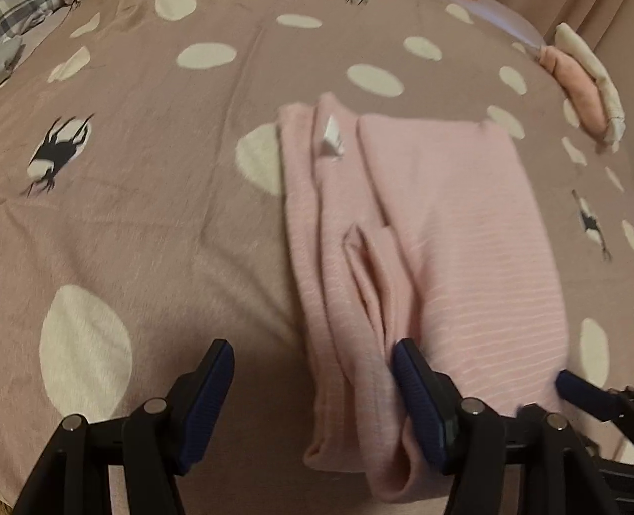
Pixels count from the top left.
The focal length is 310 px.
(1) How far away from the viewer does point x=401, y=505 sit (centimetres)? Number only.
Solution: 11.6
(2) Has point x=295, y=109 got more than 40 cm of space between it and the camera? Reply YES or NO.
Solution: NO
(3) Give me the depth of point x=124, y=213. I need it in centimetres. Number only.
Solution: 16.3
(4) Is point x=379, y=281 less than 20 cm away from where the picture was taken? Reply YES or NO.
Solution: YES
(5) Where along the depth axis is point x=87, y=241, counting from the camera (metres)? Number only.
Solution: 0.147
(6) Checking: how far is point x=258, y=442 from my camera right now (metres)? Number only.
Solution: 0.121
